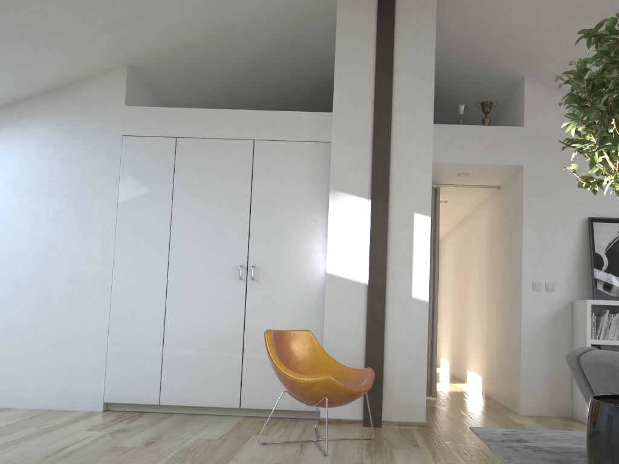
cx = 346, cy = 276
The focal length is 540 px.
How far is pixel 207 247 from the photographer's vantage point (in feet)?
14.3

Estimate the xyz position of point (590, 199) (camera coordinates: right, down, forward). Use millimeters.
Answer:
(2263, -714, 4984)

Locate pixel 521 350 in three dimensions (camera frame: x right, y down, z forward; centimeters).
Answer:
(160, 68, 489)

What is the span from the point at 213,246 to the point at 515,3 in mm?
3044

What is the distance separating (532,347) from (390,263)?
1705mm

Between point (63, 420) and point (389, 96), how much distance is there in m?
3.44

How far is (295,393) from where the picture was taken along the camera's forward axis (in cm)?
335

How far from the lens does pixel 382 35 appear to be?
428cm

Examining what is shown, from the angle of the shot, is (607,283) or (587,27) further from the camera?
(607,283)

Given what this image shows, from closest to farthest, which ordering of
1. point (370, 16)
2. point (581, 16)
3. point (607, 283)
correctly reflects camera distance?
1. point (581, 16)
2. point (370, 16)
3. point (607, 283)

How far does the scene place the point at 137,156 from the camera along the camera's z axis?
14.5 feet

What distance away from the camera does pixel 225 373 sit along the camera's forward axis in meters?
4.26

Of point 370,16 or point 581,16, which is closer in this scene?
point 581,16

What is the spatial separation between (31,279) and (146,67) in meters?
2.01

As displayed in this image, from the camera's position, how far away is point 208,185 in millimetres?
4382

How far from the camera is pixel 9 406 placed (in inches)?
168

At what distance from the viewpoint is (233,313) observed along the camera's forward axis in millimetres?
4300

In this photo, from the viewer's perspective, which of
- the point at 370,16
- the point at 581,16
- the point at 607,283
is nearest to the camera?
the point at 581,16

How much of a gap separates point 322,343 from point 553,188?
2.61m

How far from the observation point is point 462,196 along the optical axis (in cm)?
633

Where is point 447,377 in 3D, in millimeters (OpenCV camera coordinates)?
(1474, 1481, 7876)

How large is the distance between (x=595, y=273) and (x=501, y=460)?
2360 mm

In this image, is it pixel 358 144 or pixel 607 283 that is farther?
pixel 607 283
